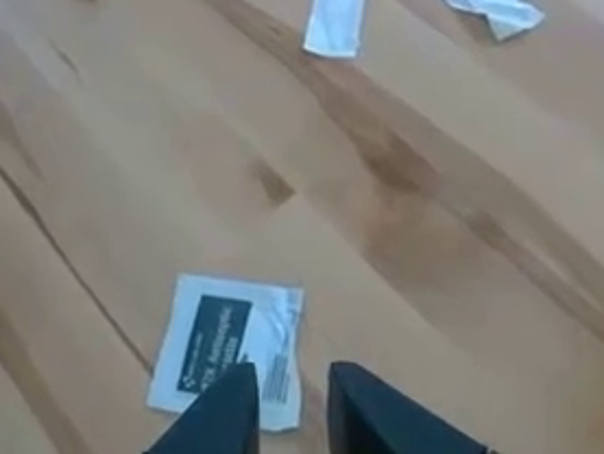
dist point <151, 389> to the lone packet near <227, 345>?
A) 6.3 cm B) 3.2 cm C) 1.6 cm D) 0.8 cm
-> B
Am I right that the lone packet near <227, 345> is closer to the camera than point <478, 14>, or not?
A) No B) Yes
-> B
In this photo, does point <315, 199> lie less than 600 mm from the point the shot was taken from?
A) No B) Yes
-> B
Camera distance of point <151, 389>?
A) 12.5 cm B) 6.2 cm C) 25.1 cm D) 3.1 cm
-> C
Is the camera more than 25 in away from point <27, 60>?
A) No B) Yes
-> A
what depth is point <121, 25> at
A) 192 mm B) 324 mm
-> B
